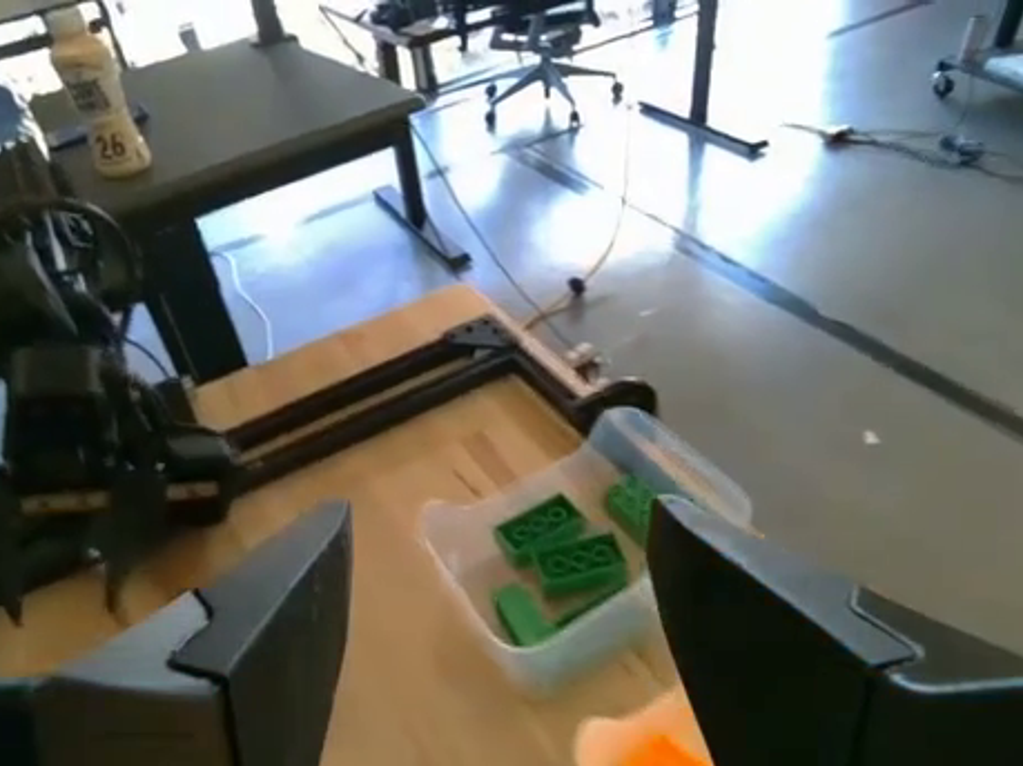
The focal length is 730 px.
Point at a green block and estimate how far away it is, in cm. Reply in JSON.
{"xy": [547, 524], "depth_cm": 55.5}
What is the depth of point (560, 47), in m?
3.455
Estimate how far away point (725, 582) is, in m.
0.082
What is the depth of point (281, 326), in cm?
247.2
